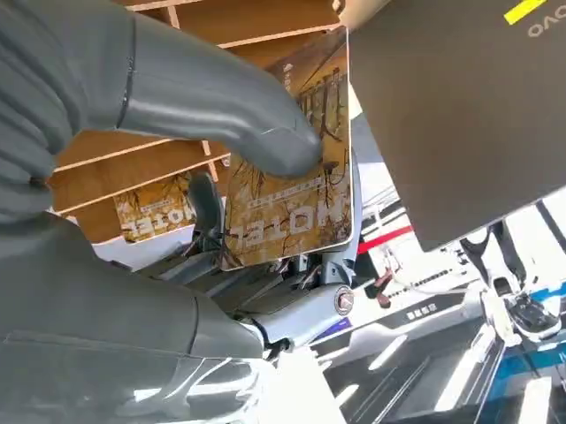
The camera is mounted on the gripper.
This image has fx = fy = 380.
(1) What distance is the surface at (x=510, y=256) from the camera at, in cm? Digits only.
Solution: 181.6
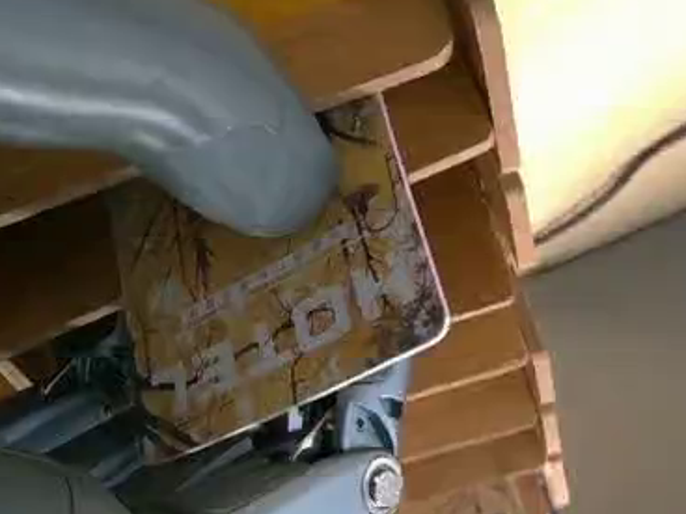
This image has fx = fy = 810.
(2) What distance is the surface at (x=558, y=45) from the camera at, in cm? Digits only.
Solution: 26.8
